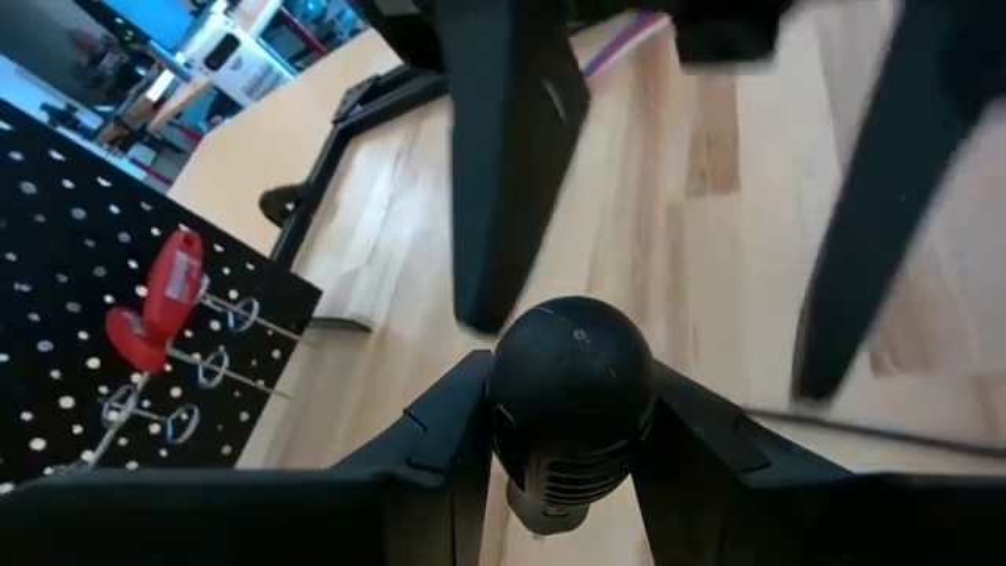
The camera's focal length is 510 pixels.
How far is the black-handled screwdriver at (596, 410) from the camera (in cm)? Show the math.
Physical span: about 2.6 cm
Endpoints: (492, 425), (653, 402)
Span in pixels = sqrt((653 - 492)^2 + (425 - 402)^2) = 163 px
Depth = focal length * physical span / span in pixels = 510 * 2.6 / 163 = 8.1 cm
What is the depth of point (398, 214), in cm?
47.7
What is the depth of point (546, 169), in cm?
10.1
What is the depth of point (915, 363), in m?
0.19
